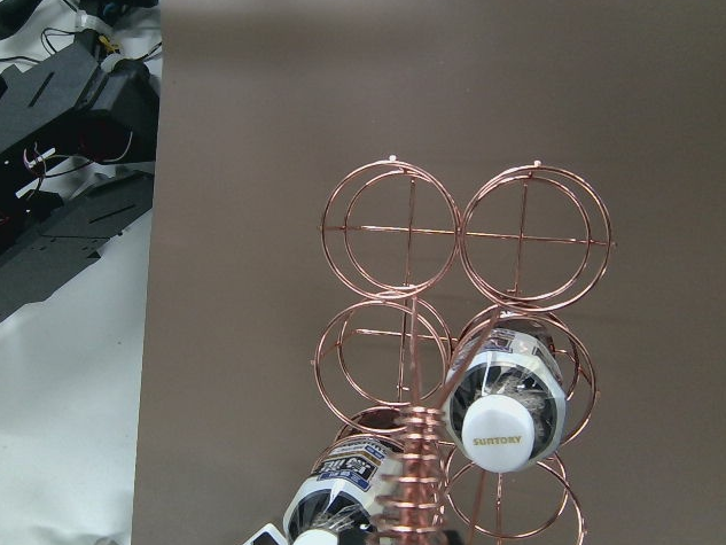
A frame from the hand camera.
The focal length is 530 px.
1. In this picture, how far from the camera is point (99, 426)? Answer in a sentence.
In this image, the depth of point (99, 426) is roughly 68.6 cm.
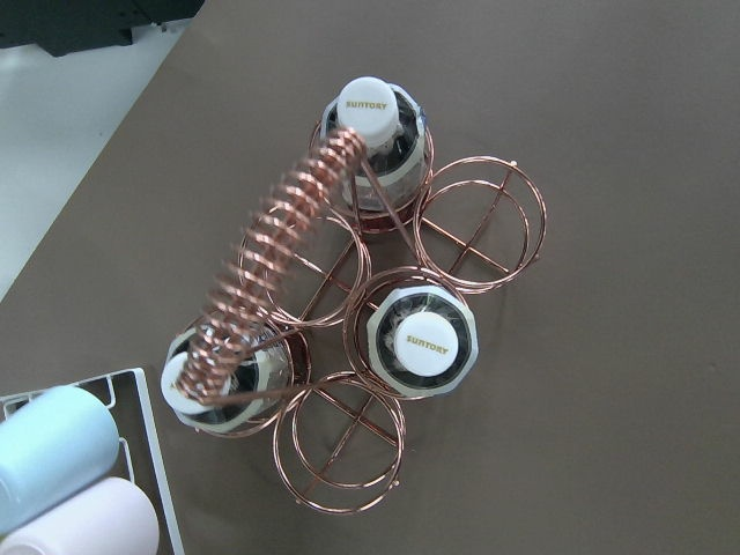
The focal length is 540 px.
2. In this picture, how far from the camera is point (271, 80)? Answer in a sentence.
In this image, the depth of point (271, 80) is roughly 50.2 cm.
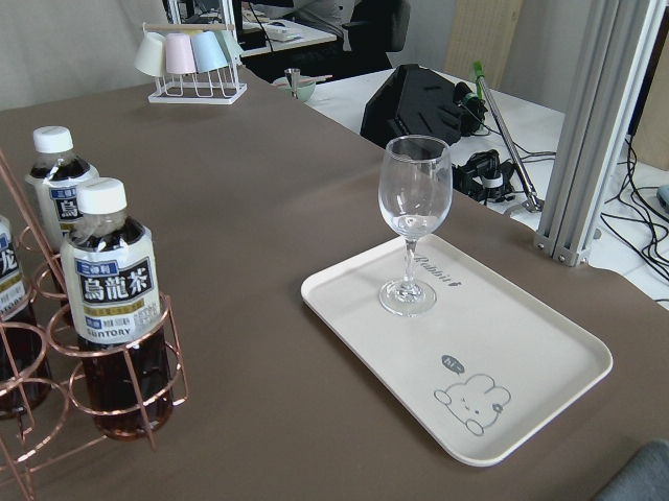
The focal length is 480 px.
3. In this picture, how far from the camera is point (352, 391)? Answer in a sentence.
In this image, the depth of point (352, 391) is roughly 48.4 cm.
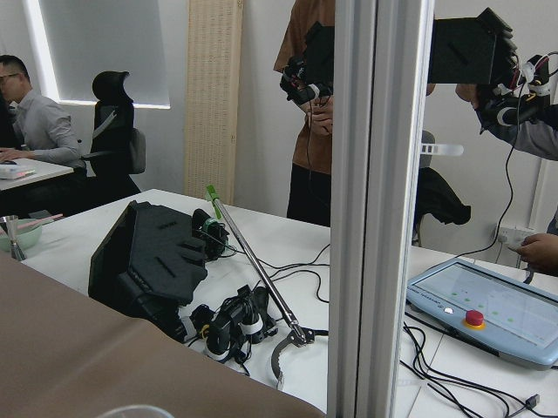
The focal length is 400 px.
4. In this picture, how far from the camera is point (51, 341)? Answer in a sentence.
In this image, the depth of point (51, 341) is roughly 61.8 cm.
